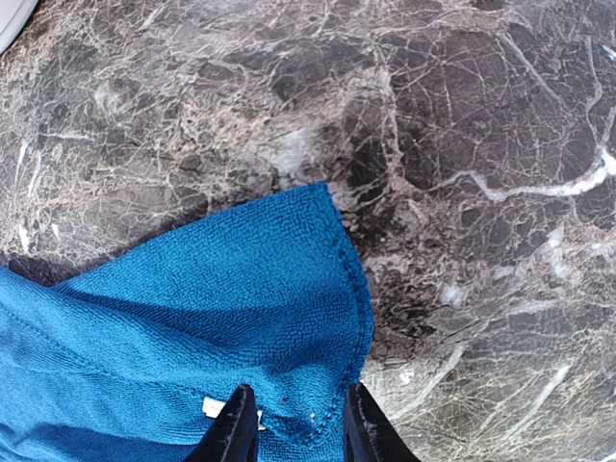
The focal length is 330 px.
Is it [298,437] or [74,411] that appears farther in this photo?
[74,411]

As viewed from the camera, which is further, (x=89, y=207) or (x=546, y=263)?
(x=89, y=207)

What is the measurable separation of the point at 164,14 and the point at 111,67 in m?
0.031

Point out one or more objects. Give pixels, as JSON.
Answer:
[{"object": "little white tag", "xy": [211, 407]}]

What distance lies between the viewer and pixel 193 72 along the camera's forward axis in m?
0.104

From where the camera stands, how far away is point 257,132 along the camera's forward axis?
0.104 m

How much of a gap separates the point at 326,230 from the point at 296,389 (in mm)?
55

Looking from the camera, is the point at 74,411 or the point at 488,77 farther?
the point at 74,411

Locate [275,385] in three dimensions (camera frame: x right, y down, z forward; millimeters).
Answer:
(-8, 52, 104)

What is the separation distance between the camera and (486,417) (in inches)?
4.09

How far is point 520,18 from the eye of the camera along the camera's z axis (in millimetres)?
81

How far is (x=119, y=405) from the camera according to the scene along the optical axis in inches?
5.10

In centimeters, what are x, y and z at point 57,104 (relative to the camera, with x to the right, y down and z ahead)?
(-11.2, -5.9, 11.7)

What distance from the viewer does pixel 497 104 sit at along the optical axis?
0.089 m

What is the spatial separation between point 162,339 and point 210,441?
5.4 cm

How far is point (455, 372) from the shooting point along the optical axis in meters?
0.104

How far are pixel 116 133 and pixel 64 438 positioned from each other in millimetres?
184

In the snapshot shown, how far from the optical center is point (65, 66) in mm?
113
